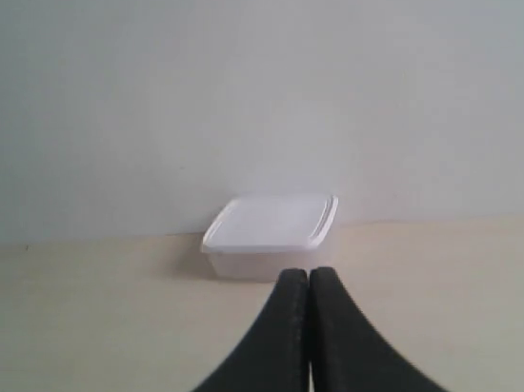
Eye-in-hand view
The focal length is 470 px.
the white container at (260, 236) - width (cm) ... 18.7
